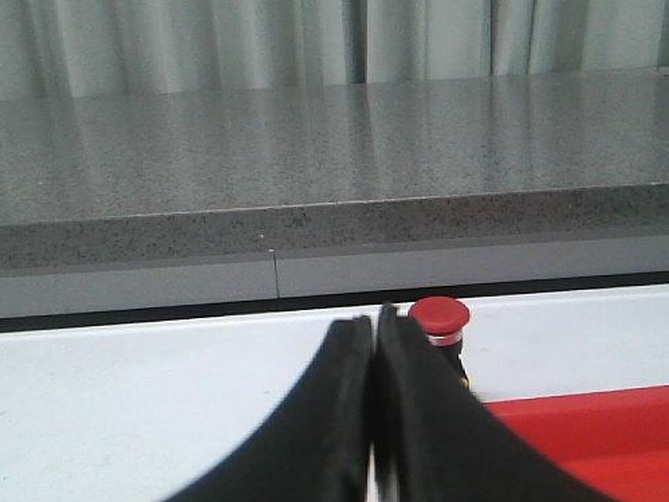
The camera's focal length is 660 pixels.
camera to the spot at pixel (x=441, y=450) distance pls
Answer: 76 millimeters
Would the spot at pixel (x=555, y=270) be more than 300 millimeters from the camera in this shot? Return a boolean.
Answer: true
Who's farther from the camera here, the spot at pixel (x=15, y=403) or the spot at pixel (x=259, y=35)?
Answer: the spot at pixel (x=259, y=35)
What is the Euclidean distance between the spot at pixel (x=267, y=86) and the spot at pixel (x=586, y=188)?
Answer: 661 millimeters
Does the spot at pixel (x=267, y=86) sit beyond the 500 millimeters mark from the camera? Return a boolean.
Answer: true
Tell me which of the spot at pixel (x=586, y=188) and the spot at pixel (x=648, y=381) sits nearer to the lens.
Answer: the spot at pixel (x=648, y=381)
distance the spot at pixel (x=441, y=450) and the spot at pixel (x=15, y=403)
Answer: 488 millimeters
